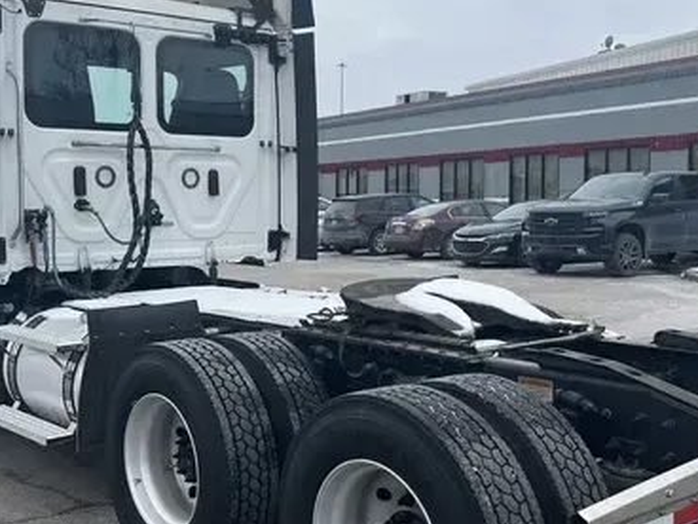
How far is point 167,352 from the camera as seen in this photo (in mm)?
4157

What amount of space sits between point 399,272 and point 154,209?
1371 centimetres

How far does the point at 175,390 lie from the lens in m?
4.04

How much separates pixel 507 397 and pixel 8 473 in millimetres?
3584

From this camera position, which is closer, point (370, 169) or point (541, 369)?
point (541, 369)

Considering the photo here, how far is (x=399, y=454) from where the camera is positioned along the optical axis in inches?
120

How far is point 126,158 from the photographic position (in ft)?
20.4

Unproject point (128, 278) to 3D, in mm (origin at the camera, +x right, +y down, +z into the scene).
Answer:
(-1335, 97, 6235)

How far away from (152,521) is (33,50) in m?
2.94

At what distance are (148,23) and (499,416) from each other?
403 centimetres

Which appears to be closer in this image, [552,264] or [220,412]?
[220,412]

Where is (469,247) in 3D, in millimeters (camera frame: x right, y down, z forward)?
(2348, -280, 20478)

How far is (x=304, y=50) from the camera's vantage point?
22.4 feet

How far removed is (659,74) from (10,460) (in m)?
24.2

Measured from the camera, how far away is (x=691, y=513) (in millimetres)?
2935

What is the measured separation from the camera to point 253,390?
399cm

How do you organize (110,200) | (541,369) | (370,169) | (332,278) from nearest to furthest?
(541,369) → (110,200) → (332,278) → (370,169)

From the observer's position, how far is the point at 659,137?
27.3 m

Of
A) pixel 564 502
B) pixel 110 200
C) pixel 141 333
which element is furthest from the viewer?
pixel 110 200

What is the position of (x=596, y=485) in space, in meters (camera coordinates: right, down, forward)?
(0.71, 0.64, 3.02)

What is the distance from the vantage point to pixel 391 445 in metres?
3.08

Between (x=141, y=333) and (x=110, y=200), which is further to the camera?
(x=110, y=200)

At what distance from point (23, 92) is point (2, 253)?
36.2 inches
